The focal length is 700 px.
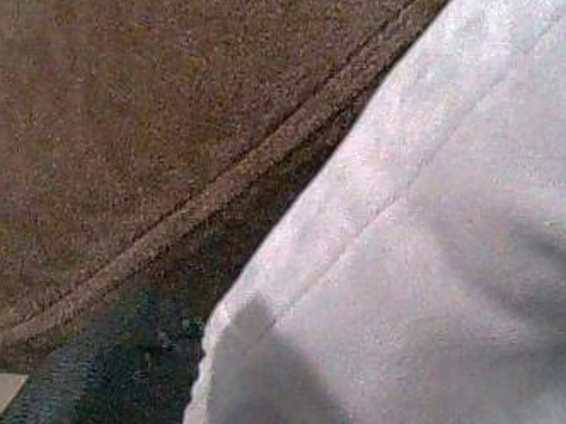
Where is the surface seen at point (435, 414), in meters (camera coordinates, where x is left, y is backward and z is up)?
(-0.024, -0.107, -0.033)

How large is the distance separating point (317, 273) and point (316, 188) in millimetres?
20

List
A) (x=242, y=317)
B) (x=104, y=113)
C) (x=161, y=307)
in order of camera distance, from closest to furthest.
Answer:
(x=161, y=307)
(x=242, y=317)
(x=104, y=113)

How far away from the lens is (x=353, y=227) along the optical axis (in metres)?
0.112

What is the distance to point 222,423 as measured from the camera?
126 millimetres

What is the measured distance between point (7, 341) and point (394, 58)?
0.491 ft

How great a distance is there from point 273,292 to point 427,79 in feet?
0.145

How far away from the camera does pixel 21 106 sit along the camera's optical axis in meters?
0.178

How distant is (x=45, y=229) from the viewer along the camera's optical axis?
0.182 metres

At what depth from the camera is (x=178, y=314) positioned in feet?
0.326

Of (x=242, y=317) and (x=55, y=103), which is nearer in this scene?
(x=242, y=317)

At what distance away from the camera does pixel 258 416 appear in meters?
0.121

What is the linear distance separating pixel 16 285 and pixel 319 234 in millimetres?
114

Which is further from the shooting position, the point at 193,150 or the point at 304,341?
the point at 193,150

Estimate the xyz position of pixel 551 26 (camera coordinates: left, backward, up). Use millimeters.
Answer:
(-36, -91, 25)

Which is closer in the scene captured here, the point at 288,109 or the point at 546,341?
the point at 546,341

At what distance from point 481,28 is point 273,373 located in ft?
0.214

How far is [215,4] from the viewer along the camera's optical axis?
14.0 centimetres

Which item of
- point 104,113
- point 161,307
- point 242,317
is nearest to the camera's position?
point 161,307

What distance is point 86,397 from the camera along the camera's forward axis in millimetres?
74

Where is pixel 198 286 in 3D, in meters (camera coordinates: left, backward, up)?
(0.021, -0.178, -0.019)

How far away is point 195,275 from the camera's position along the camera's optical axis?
6.85 inches

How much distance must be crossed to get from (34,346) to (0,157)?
0.060m
